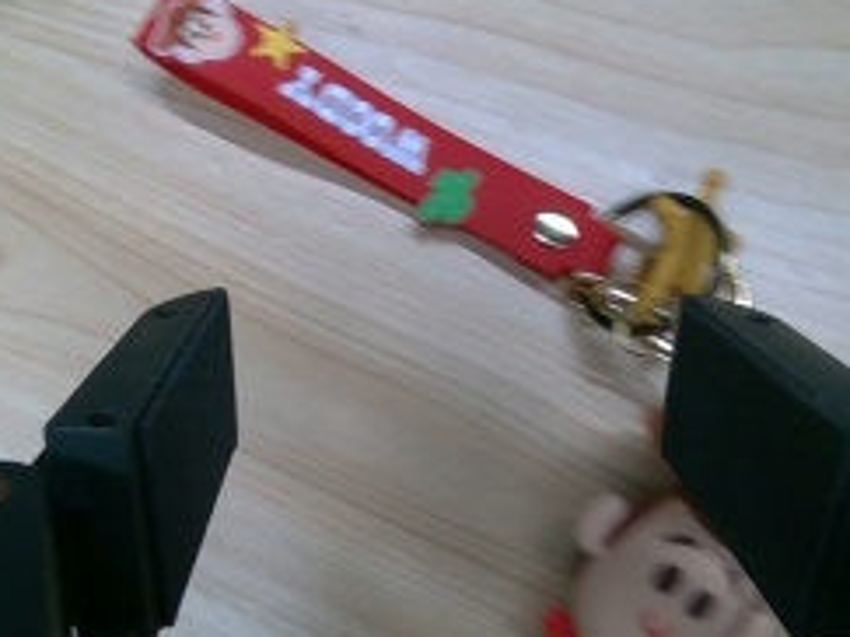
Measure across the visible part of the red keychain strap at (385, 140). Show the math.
Actual size ~ 10.6 cm
Opposite edges: (156, 7), (606, 270)
Size in the image = sqrt((606 - 156)**2 + (270 - 7)**2) = 521 px
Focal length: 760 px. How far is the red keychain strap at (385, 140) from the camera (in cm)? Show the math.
Depth = focal length * actual size / size in the image = 760 * 10.6 / 521 = 15.5 cm
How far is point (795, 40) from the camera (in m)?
0.166
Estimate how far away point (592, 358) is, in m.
0.153
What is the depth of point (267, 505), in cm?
15.0
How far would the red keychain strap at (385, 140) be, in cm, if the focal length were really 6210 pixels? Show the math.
Depth = focal length * actual size / size in the image = 6210 * 10.6 / 521 = 126.3 cm
